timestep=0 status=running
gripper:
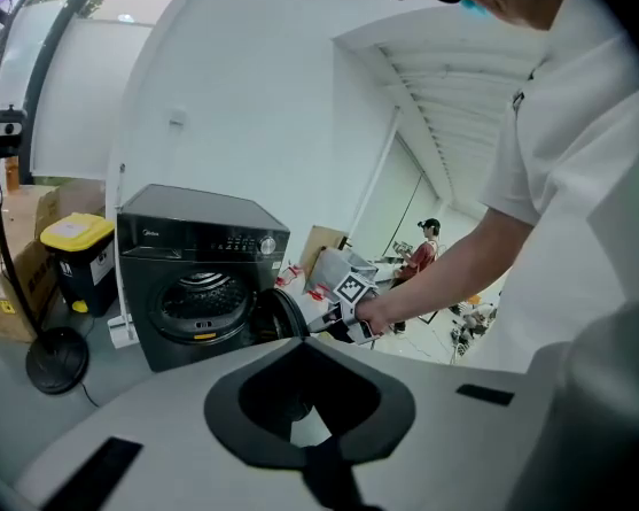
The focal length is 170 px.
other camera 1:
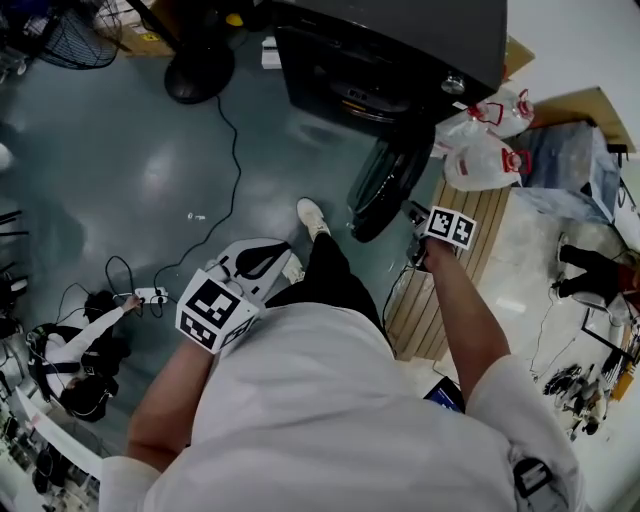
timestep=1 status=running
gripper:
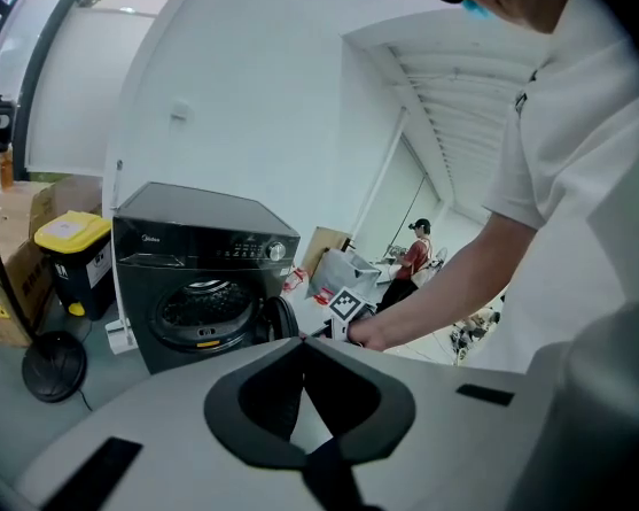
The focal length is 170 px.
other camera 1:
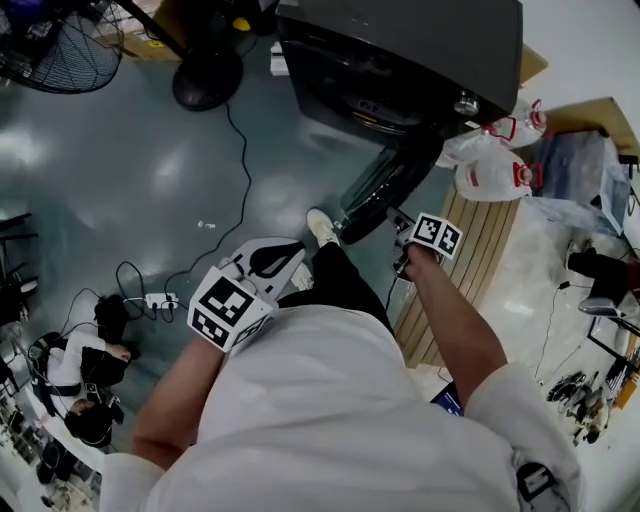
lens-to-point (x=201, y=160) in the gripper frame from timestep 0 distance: 3 ft
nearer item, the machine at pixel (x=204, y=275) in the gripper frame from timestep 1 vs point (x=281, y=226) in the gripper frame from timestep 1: the machine at pixel (x=204, y=275) in the gripper frame from timestep 1
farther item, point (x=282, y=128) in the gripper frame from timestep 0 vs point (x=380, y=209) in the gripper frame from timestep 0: point (x=380, y=209) in the gripper frame from timestep 0
